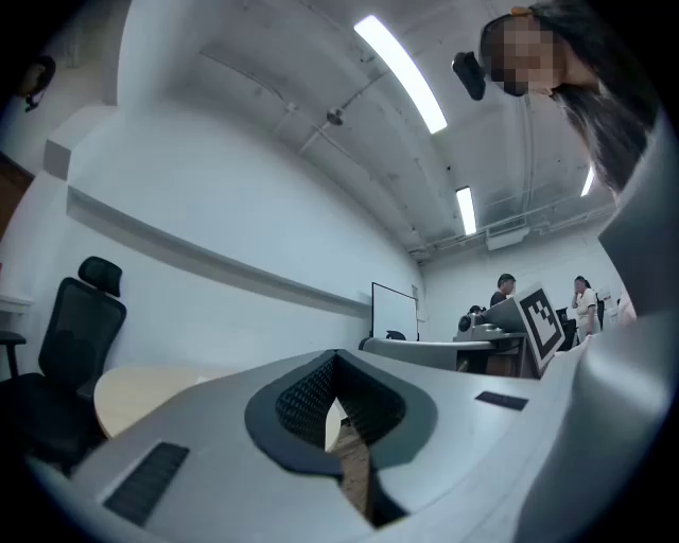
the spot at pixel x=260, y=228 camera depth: 119 cm.
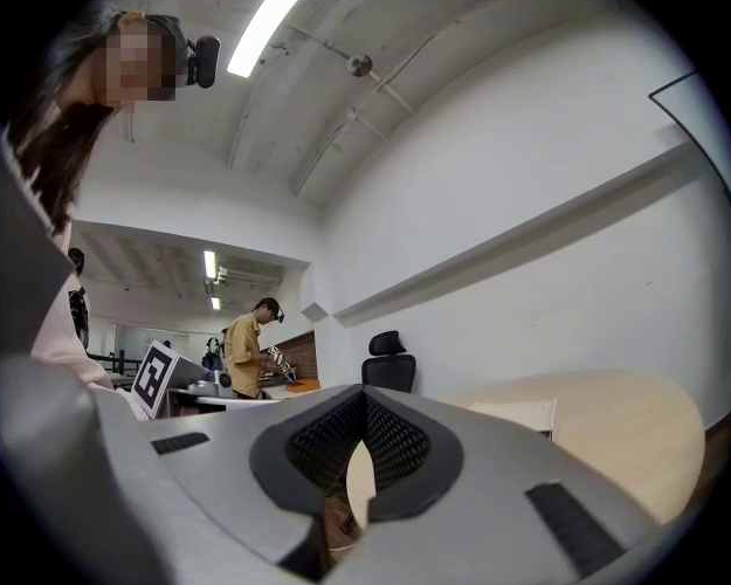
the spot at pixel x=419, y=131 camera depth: 123 cm.
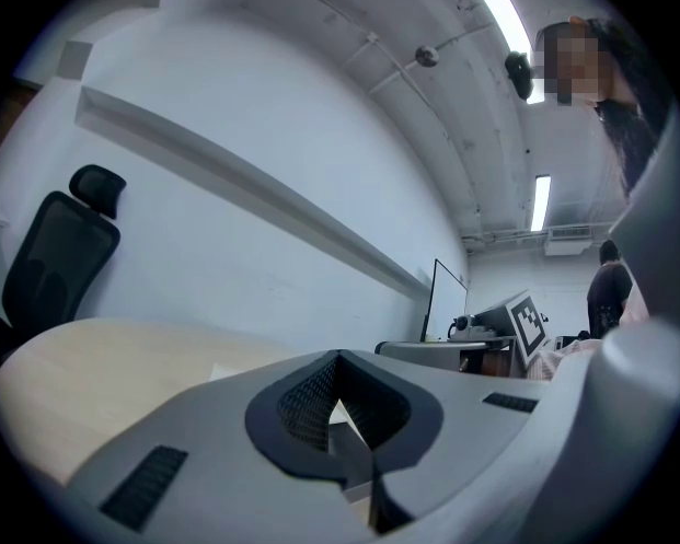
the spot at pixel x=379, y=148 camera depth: 123 cm.
